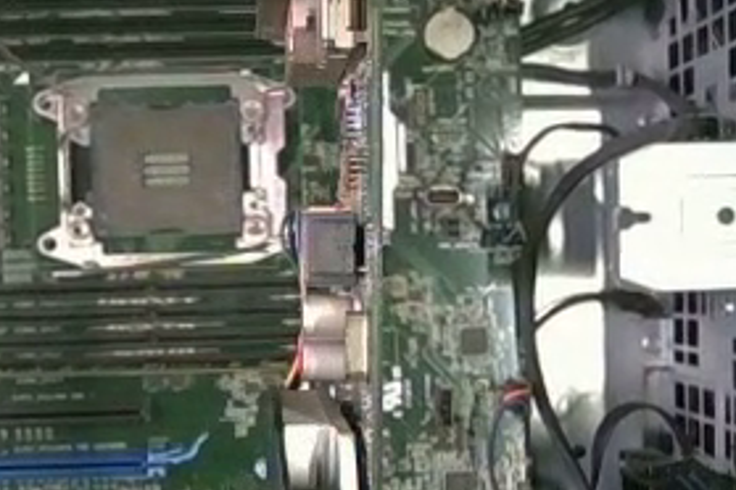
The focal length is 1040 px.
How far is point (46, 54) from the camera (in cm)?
40.9
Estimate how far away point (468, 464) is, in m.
0.421
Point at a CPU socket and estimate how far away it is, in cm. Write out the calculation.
Position in the image: (167, 156)
Endpoints: (60, 171), (279, 167)
Apparent size = sqrt((279 - 60)^2 + (171 - 167)^2) = 219 px
Actual size ≈ 8.6 cm
Depth = focal length * actual size / apparent size = 1040 * 8.6 / 219 = 40.8 cm
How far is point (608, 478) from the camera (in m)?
0.408
